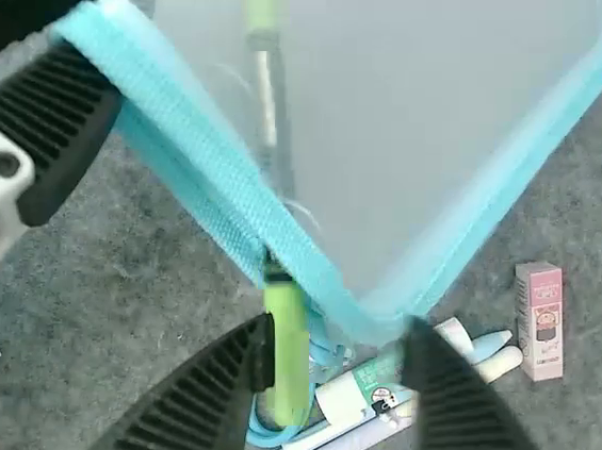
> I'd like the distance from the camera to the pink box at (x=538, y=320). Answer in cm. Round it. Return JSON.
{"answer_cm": 24}
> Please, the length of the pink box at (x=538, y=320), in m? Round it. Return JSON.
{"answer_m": 0.06}
